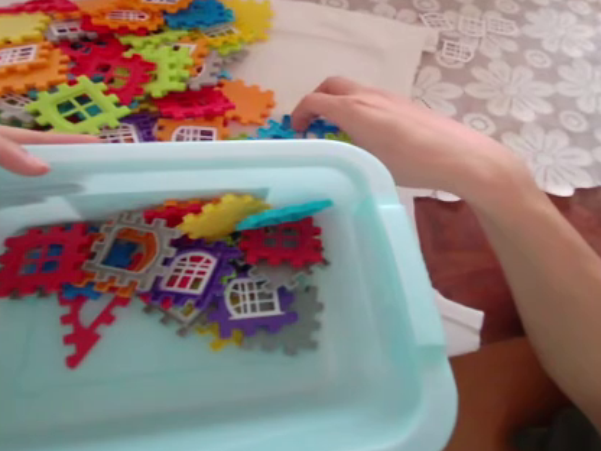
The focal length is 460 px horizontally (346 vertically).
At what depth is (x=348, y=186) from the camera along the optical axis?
0.864 ft

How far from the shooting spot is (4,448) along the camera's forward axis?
0.242 meters

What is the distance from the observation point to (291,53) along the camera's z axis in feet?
1.249

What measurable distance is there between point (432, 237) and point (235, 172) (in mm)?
186

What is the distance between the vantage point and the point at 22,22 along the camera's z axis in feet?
1.023

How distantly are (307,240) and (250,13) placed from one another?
0.270 metres

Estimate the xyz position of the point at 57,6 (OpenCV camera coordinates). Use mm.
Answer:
(-192, -222, 312)

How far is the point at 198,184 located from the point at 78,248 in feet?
0.318

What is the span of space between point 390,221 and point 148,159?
0.134 metres

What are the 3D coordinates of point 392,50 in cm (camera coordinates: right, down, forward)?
(8.9, -21.7, 39.6)

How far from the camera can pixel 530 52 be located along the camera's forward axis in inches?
17.29

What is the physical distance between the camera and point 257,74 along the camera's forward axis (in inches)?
14.59

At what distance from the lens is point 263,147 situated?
0.247 metres

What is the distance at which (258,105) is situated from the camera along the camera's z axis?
360 mm

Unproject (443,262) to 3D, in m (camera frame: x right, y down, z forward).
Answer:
(0.109, 0.034, 0.372)

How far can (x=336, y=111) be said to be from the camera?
292 mm

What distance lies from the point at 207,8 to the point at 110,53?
10.3cm
